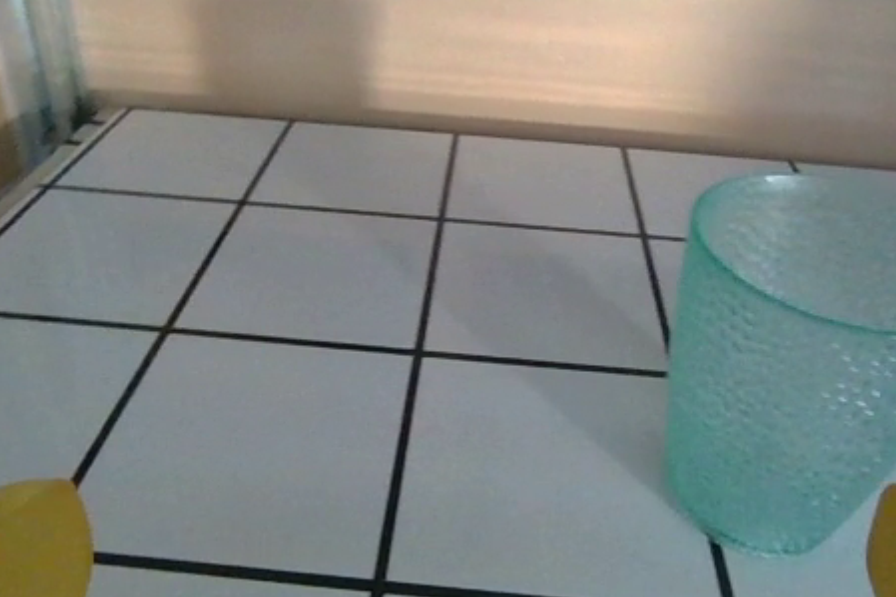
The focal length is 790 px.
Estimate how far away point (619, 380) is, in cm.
30.1
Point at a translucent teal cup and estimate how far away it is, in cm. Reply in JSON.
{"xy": [829, 360], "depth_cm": 18.2}
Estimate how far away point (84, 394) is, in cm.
28.0
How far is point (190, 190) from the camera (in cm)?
40.4
